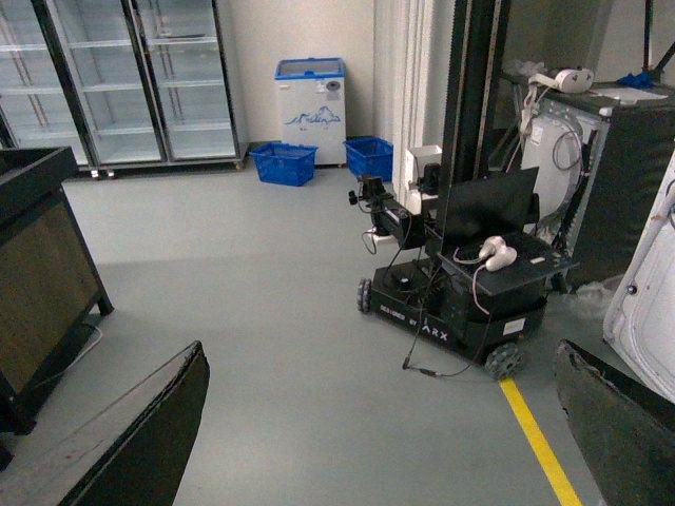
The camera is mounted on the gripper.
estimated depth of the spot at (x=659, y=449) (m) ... 0.071
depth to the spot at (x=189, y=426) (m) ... 0.090
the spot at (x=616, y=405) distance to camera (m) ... 0.079
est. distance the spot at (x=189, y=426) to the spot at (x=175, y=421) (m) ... 0.007
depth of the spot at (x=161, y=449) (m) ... 0.080
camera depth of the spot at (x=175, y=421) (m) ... 0.084
